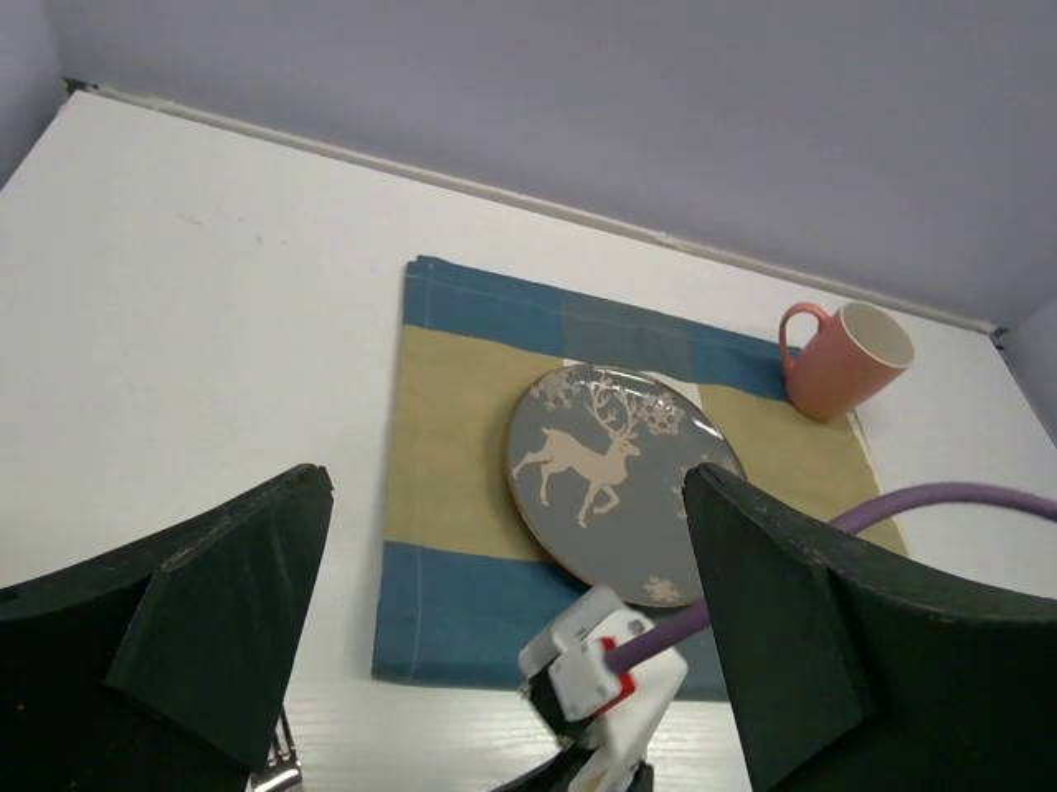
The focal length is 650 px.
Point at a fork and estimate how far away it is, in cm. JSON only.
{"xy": [284, 754], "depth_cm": 33.7}
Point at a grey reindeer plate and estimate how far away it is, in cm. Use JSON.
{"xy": [603, 441], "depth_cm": 53.3}
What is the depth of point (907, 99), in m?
0.64
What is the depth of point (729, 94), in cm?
63.1
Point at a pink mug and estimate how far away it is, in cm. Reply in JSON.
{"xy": [861, 347], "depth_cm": 56.3}
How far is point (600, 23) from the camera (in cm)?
57.4
